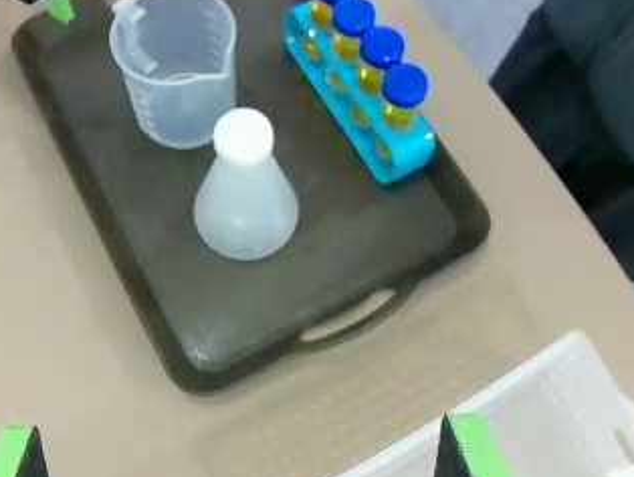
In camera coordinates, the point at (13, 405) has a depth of 53.5 cm.
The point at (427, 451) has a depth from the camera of 54.7 cm.
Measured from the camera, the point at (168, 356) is 53.2 cm away.
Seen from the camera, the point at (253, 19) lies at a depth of 67.5 cm.
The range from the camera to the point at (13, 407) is 53.4 cm.
